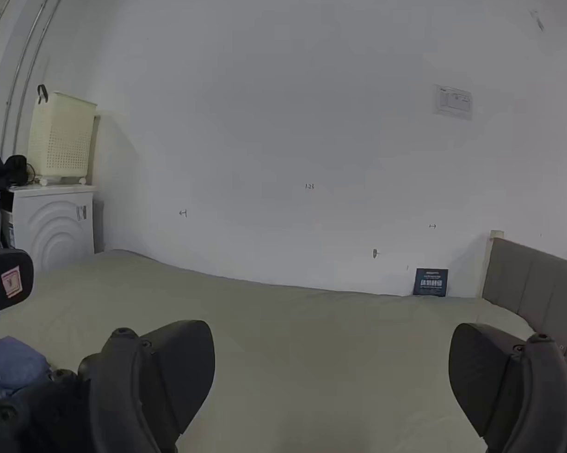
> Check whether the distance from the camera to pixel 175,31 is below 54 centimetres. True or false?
False.
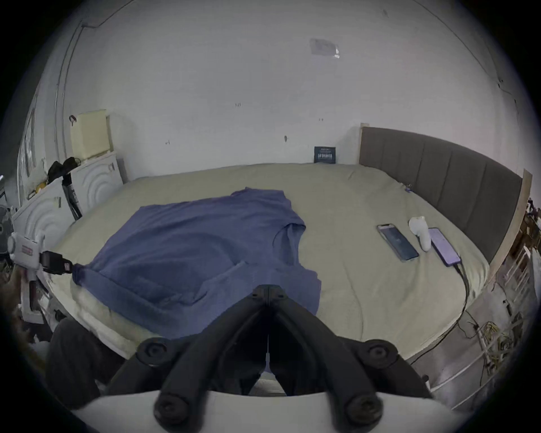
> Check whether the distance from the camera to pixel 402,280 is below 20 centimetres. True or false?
False.
